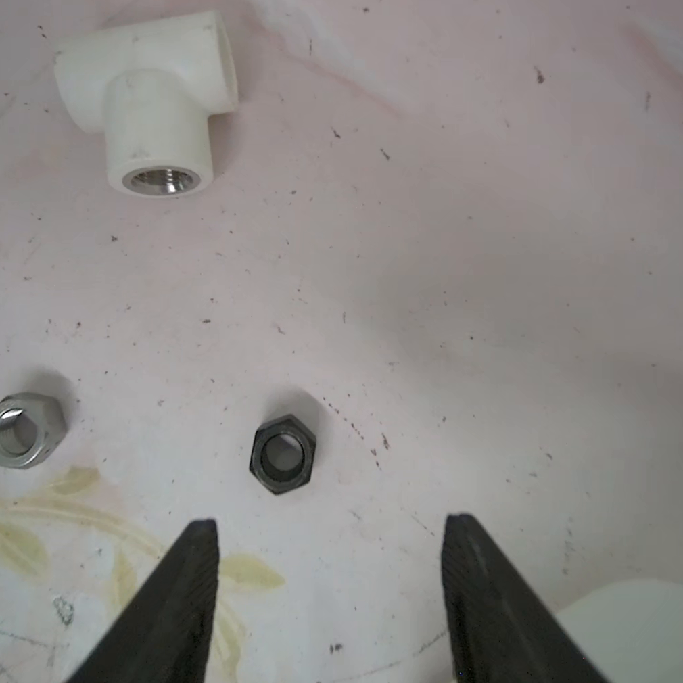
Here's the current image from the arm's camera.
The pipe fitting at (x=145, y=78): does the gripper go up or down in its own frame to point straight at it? Up.
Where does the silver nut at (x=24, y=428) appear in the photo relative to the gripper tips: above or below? Above.
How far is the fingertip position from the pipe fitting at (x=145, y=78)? 16cm.
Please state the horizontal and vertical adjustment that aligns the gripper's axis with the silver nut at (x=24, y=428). Left by 12cm, down by 4cm.
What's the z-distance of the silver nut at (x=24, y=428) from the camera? 18cm.
